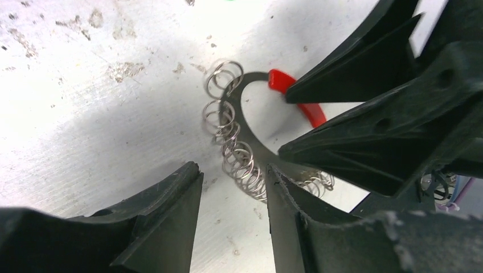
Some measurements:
**Question:** Does the red segment @ (310, 111) appear on the right-hand side relative to the gripper? (yes/no)
**Answer:** yes

**Question:** Report the distance the red segment @ (310, 111) lies ahead of the fingertips along the gripper's heading. Round it.
**Answer:** 9 centimeters

